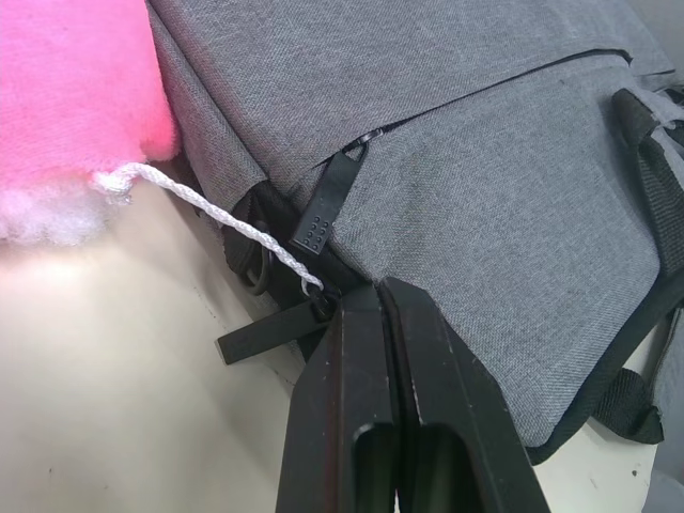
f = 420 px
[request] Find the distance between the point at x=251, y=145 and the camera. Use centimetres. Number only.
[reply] 10
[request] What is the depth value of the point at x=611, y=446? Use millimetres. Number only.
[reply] 167
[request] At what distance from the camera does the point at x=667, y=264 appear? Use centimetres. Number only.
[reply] 15
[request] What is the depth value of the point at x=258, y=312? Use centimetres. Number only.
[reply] 12
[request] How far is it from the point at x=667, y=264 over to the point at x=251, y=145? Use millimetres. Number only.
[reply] 145
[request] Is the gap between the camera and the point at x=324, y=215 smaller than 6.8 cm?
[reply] no
